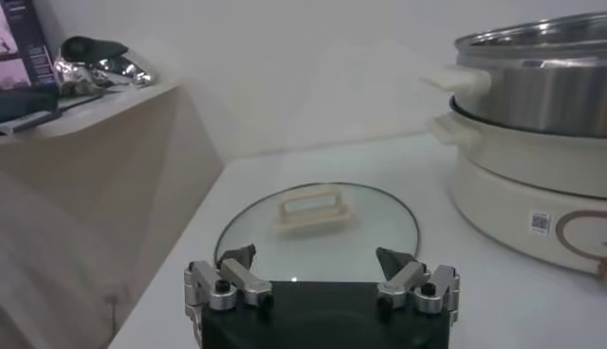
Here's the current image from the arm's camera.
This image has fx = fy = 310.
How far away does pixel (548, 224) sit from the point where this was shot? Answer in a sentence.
Relative to the camera, pixel (548, 224) sits at a depth of 30.1 centimeters.

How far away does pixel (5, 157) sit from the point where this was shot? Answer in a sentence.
Relative to the camera, pixel (5, 157) sits at a depth of 77.3 centimeters.

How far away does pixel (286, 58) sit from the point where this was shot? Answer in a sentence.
Relative to the camera, pixel (286, 58) sits at a depth of 66.0 centimeters.

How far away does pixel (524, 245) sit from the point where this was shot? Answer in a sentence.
Relative to the camera, pixel (524, 245) sits at a depth of 32.9 centimeters.

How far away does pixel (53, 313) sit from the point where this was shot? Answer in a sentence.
Relative to the camera, pixel (53, 313) sits at a depth of 94.6 centimeters.

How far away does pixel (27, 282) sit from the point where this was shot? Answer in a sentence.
Relative to the camera, pixel (27, 282) sits at a depth of 88.8 centimeters.

